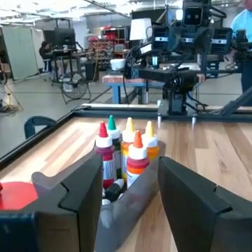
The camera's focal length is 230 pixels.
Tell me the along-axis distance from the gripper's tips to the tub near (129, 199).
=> about 15.8 centimeters
